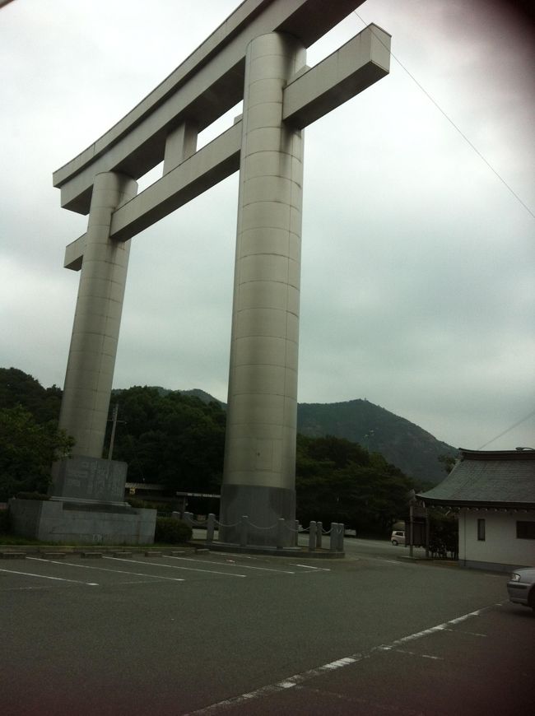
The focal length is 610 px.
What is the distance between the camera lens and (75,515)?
57.3ft

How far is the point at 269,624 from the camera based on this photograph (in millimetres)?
7938

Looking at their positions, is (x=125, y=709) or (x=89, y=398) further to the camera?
(x=89, y=398)

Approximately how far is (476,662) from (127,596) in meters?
5.31

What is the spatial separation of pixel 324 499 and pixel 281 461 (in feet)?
113

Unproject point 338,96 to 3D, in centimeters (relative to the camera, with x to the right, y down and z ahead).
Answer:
(278, -1021, 2378)

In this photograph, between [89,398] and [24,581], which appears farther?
[89,398]

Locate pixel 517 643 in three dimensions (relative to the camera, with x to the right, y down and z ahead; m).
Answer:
(3.31, 3.79, 8.05)

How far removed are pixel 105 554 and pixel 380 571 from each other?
321 inches

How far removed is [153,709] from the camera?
442 centimetres

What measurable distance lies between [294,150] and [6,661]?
23.1m

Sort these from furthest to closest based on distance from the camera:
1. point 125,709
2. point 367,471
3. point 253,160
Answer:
point 367,471
point 253,160
point 125,709

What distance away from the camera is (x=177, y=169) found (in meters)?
29.7

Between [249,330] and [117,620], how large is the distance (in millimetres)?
16553

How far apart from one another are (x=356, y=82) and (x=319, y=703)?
22405 millimetres

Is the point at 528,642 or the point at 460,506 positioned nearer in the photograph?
the point at 528,642

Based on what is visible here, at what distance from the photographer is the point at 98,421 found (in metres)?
33.3

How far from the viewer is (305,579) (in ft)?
46.1

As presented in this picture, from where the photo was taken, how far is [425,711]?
478cm

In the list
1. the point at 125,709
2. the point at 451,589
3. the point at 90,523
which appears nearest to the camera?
the point at 125,709

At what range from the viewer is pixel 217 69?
92.6ft

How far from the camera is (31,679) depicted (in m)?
4.89

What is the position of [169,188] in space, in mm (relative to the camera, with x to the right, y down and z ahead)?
(-4783, -8334, 29844)
